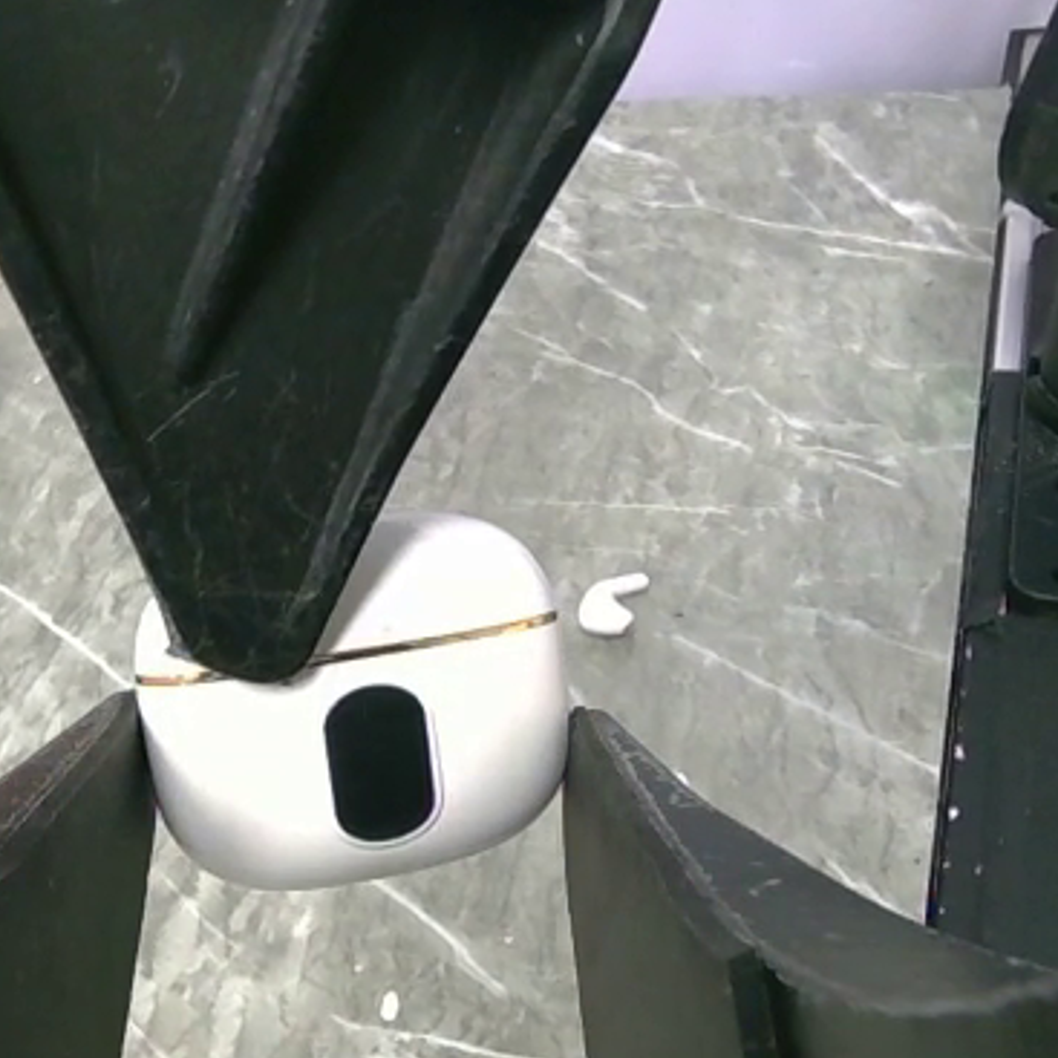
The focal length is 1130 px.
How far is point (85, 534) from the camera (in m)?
0.48
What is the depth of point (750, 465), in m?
0.42
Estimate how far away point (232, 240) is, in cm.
10.0
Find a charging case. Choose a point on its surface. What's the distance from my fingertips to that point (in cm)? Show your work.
Where the fingertips would meet: pixel (369, 732), depth ≈ 14.9 cm
Charging case: pixel (413, 748), depth ≈ 13.3 cm
Ahead = object depth - fingertip depth = 13.3 - 14.9 = -1.6 cm
Right of the fingertips ≈ 0.6 cm
Down from the fingertips ≈ 0.0 cm
Distance = √(ahead² + right² + down²) = √((-1.6)² + 0.6² + 0.0²) = 1.7 cm
